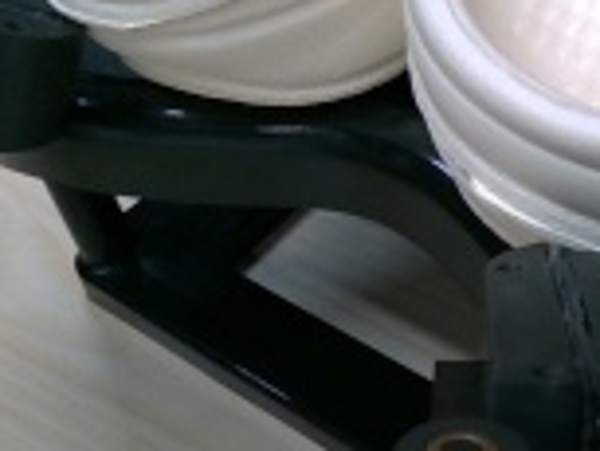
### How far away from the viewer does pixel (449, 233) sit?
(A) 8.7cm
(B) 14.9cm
B

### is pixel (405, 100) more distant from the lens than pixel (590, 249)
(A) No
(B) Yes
B

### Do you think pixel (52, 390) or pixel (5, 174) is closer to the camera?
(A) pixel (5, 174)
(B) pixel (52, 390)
B

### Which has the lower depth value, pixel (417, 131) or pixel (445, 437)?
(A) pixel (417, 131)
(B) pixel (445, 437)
B

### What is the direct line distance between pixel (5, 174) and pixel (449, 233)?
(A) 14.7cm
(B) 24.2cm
B

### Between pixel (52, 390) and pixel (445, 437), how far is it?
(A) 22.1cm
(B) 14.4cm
A

